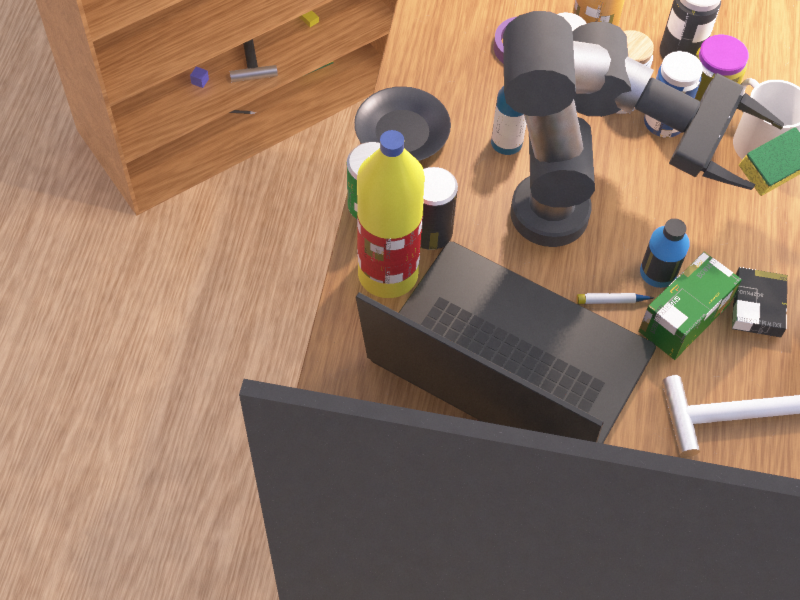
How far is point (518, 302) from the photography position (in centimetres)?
177.3

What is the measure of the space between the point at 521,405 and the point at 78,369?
150.4cm

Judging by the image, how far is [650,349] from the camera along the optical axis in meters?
1.74

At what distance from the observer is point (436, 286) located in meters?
1.78

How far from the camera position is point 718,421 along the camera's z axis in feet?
5.54

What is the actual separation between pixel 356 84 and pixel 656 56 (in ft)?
4.23

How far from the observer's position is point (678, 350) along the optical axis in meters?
1.72

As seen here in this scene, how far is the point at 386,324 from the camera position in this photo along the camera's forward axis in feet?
5.12

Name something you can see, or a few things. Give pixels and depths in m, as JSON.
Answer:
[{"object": "marker", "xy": [611, 298], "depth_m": 1.778}, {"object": "sponge", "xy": [773, 162], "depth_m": 1.703}]

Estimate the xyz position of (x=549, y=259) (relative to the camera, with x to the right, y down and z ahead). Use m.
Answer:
(0.220, -0.060, 1.826)

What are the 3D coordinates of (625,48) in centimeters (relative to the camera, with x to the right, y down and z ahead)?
(31.6, -35.2, 173.8)

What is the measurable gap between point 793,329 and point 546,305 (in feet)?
1.17

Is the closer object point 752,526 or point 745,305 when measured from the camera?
point 752,526

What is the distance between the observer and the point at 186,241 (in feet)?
9.68

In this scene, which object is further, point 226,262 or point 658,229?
point 226,262

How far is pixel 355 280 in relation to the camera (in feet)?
5.90

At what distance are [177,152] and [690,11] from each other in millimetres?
1533

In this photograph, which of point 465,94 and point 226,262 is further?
point 226,262
